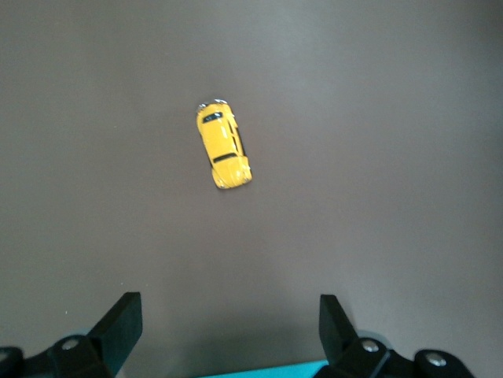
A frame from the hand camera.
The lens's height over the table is 39.5 cm.
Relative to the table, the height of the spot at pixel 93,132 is 0.0 cm.
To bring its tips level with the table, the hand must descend 23.8 cm.
